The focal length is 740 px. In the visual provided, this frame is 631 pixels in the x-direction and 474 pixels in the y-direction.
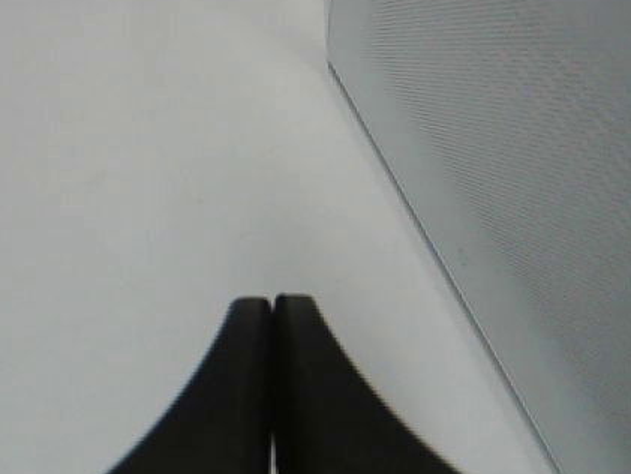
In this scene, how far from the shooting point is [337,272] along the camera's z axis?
1.384 feet

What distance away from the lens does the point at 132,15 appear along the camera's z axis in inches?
20.38

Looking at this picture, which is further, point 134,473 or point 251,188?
point 251,188

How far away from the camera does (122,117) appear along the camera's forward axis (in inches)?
18.55

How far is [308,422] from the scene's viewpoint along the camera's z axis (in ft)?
0.276

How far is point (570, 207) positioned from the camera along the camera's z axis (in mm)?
284

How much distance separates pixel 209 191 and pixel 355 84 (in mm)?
114

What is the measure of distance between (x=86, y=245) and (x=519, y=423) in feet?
0.822

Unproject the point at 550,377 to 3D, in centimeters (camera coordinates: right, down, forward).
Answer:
(10.6, 6.2, 35.2)

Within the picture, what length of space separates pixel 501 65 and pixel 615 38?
0.069m

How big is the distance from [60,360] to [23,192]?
0.112 meters

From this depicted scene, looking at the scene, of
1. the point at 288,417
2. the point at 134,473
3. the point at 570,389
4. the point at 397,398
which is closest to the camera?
the point at 134,473

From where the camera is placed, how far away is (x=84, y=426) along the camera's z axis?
37.5 cm

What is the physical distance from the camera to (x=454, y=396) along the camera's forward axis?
390mm

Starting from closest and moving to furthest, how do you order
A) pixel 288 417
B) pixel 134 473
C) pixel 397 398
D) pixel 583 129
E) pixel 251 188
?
pixel 134 473
pixel 288 417
pixel 583 129
pixel 397 398
pixel 251 188

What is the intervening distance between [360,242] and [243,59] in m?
0.161

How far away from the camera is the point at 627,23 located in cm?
22.0

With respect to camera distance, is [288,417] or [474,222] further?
[474,222]

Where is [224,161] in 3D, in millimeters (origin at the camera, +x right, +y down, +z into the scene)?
(-57, -47, 456)

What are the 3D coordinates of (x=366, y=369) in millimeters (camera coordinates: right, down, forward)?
(26, 68, 395)

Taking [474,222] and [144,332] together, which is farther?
[144,332]

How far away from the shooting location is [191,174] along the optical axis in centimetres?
45.1

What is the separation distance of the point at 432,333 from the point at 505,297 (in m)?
0.057
